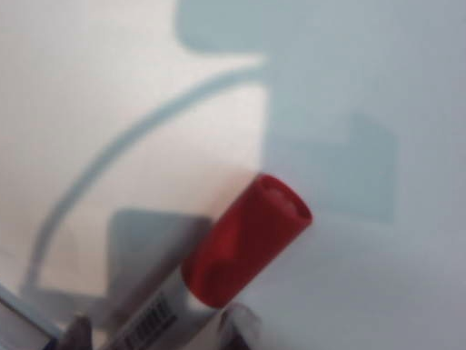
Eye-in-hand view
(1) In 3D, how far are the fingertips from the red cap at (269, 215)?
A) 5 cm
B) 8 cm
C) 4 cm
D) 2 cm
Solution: C
